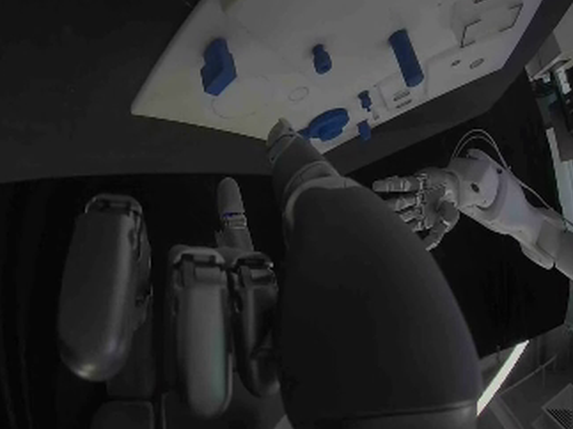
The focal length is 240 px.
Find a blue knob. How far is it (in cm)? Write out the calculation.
Position in the image: (219, 70)
Edges: (218, 38), (218, 94)
Span in pixels = 94 − 38 = 56 px
True span ≈ 3.2 cm
Distance from the camera = focal length × true span / span in pixels = 240 × 3.2 / 56 = 13.7 cm
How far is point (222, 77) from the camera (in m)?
0.138
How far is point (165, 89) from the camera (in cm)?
16.4
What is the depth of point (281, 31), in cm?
13.3
